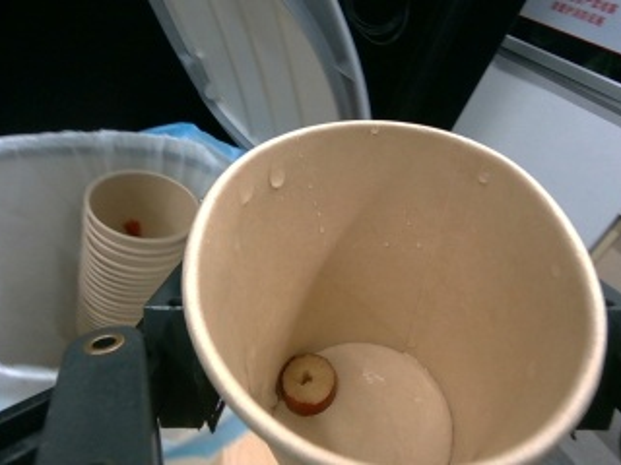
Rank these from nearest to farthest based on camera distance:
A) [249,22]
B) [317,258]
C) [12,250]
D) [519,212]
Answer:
[519,212], [317,258], [249,22], [12,250]

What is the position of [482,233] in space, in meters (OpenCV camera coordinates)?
(0.040, 0.000, 0.096)

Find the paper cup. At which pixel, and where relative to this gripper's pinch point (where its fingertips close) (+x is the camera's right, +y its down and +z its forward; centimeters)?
(396,291), offset (1.4, 1.3, 2.5)

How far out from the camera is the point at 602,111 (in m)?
1.208

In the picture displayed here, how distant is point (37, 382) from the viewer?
156mm

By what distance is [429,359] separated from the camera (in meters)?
0.141

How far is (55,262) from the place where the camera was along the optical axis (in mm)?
330

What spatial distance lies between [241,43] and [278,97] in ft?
0.113

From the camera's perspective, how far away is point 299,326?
0.456 ft

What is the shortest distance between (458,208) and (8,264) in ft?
1.049

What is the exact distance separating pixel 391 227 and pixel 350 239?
0.49 inches

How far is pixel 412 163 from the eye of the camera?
0.327 feet

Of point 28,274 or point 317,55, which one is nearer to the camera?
point 317,55

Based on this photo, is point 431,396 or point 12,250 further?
point 12,250

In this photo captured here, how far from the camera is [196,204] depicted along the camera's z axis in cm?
31.1

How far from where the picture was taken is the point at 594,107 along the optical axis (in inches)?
48.16

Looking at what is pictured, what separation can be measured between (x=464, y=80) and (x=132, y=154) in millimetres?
1402

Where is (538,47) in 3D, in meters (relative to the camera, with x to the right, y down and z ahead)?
(0.756, -0.614, 1.352)
